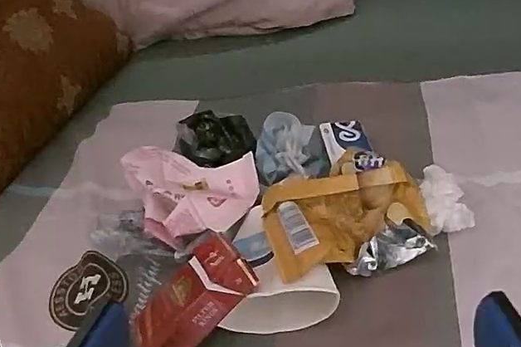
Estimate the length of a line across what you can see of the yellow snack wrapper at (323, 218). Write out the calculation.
Real span ≈ 11.1 cm
Opposite edges: (268, 237), (418, 187)
Span in the image = √((418 - 268)² + (237 - 187)²) = 158 px
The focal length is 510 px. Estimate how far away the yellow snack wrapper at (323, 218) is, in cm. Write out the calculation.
Depth = focal length × real span / span in the image = 510 × 11.1 / 158 = 35.8 cm
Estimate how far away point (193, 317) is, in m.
0.302
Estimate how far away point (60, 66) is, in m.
0.610
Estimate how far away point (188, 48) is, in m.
0.802
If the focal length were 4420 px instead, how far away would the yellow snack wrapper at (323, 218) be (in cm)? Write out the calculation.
Depth = focal length × real span / span in the image = 4420 × 11.1 / 158 = 310.5 cm
